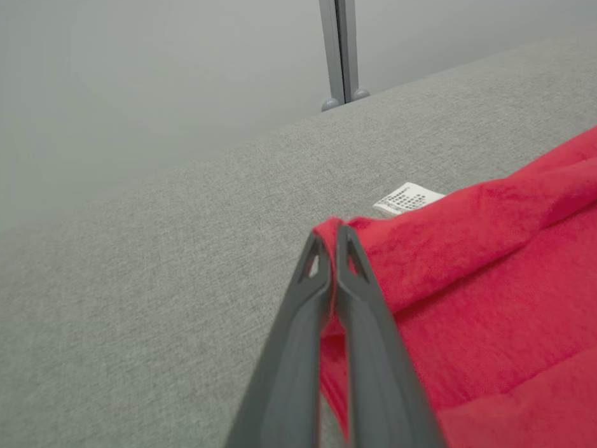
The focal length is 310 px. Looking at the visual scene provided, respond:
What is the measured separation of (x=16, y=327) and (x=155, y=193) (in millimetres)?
125

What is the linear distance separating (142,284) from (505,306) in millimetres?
192

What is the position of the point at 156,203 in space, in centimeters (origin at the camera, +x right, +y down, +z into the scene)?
(-11.1, -1.6, 26.0)

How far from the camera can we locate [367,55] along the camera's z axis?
0.58m

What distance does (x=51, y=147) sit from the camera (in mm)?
520

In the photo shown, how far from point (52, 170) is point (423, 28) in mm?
708

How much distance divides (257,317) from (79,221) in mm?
197

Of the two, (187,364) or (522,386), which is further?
(187,364)

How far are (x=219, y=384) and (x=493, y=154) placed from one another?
211mm

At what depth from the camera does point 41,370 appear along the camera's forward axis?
0.552 feet

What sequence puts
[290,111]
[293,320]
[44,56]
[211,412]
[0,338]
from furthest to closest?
[290,111] > [44,56] > [0,338] > [211,412] > [293,320]

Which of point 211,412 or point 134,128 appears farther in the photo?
point 134,128

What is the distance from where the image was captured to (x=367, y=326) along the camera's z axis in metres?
0.07

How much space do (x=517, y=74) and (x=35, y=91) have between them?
0.62m

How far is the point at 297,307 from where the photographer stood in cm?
7.4

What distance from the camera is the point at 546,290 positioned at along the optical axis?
0.410 feet

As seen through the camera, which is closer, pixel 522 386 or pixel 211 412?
pixel 522 386

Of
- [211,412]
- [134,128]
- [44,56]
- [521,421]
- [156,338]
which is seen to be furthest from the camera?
[134,128]

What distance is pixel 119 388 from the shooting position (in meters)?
0.15

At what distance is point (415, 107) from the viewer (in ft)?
0.92

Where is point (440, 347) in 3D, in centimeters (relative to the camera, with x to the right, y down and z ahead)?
(5.8, 5.1, 12.2)

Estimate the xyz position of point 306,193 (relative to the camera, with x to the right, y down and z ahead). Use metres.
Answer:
(0.006, -0.021, 0.216)

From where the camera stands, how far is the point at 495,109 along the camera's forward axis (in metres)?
0.24
